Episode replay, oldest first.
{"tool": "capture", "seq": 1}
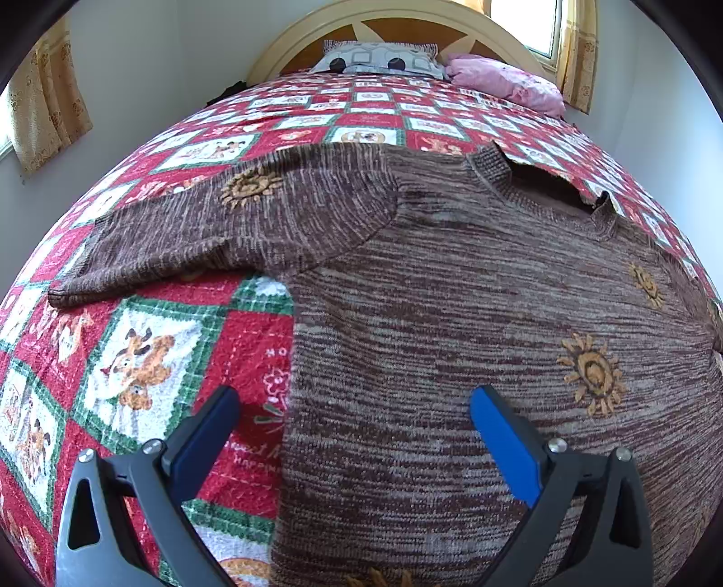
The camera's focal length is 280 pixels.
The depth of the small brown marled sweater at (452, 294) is 13.8 cm.
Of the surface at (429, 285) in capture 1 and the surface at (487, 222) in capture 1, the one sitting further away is the surface at (487, 222) in capture 1.
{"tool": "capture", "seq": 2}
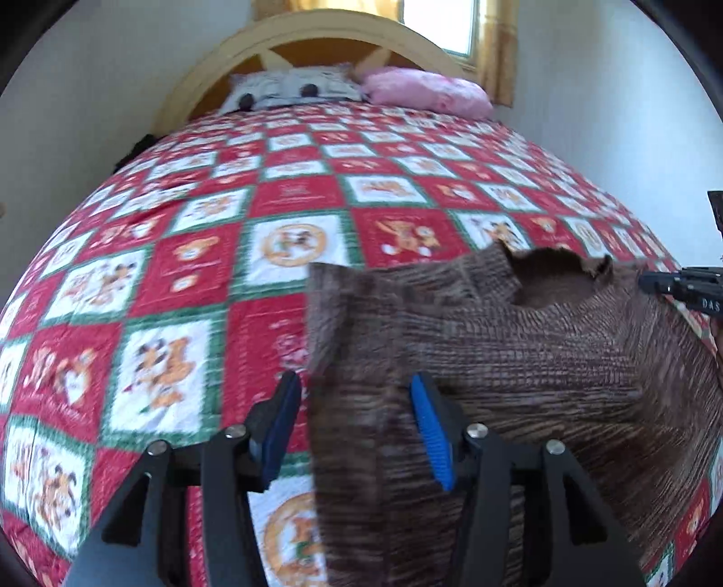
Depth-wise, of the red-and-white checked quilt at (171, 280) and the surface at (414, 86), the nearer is the red-and-white checked quilt at (171, 280).
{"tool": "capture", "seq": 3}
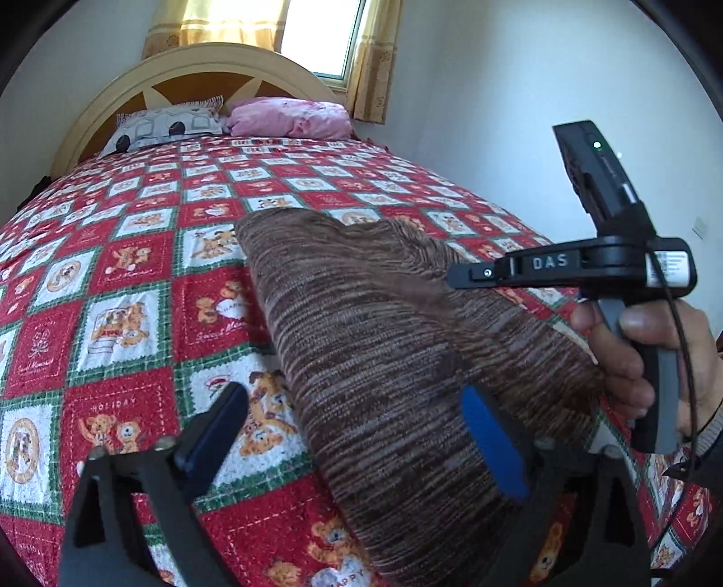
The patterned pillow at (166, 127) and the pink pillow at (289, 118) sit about 56.4 cm from each other.
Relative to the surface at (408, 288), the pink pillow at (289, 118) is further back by 75.8 cm.
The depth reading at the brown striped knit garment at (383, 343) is 15.1 cm.
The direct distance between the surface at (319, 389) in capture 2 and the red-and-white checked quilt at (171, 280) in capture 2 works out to 15.9 cm.
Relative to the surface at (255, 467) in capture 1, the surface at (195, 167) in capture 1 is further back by 17.1 cm.
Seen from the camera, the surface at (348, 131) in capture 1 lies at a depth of 29.2 cm.
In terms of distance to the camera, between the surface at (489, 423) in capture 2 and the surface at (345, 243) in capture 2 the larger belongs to the surface at (345, 243) in capture 2.
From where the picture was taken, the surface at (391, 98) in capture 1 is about 49.8 cm away.
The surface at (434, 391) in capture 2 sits 9.9 cm from the camera.
